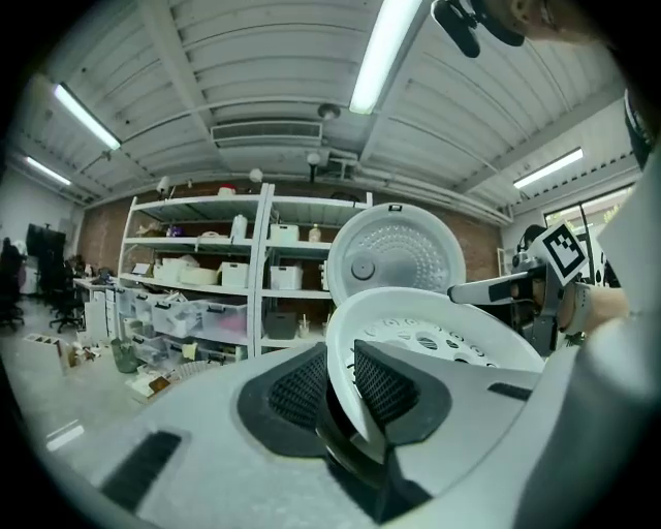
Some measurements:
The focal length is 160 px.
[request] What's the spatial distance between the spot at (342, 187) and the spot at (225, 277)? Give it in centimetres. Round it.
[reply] Approximately 187 cm.
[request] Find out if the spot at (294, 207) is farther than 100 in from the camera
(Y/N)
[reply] N
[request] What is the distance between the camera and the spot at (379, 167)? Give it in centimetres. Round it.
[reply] The depth is 214 cm.
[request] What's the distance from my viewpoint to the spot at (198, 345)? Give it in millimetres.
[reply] The spot at (198, 345) sits about 1011 mm away.
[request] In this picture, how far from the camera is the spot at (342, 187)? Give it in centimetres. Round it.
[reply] Its depth is about 212 cm.
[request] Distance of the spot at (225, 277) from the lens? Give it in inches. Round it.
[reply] Maybe 47 in.
